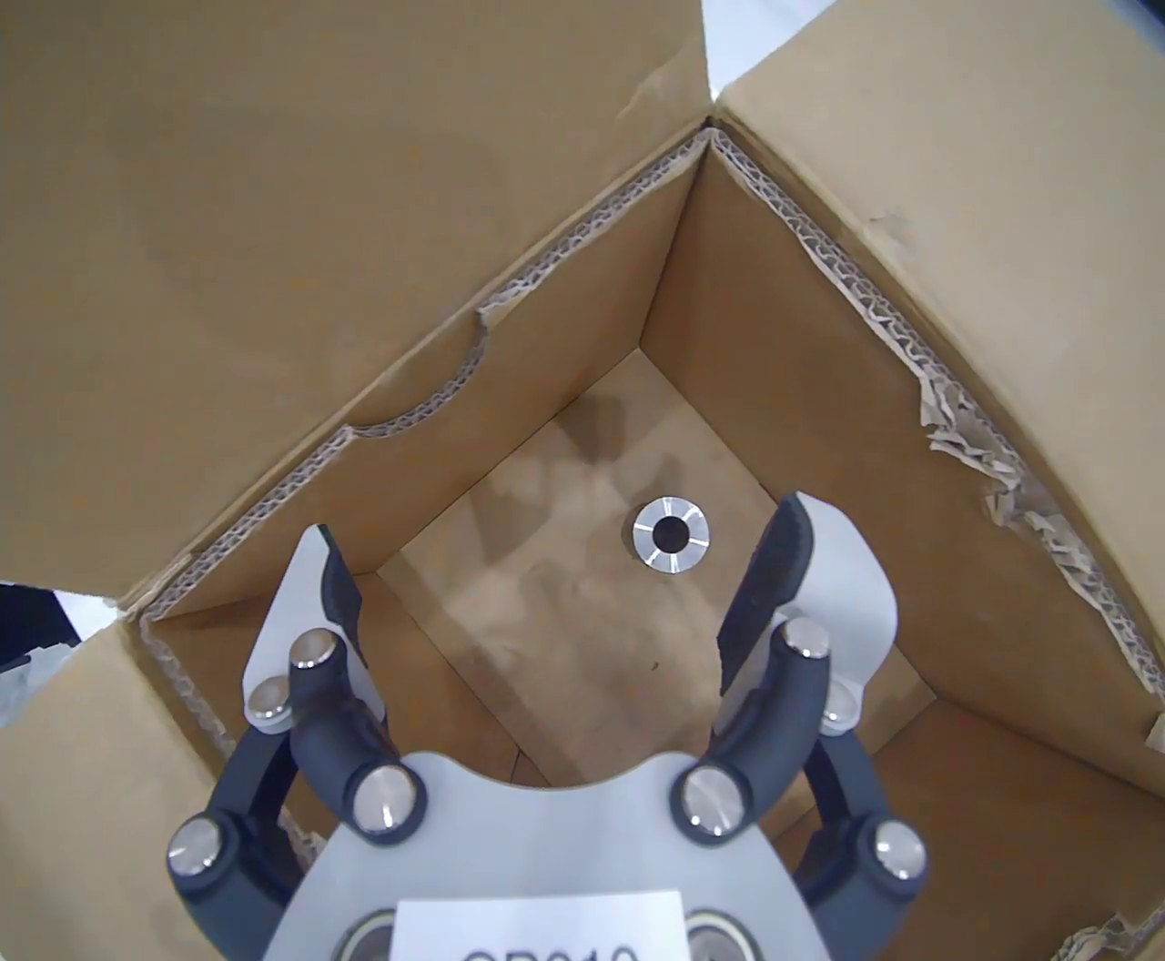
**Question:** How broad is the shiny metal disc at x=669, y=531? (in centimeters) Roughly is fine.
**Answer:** around 4 cm

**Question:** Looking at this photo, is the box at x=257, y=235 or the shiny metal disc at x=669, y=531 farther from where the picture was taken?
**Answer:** the shiny metal disc

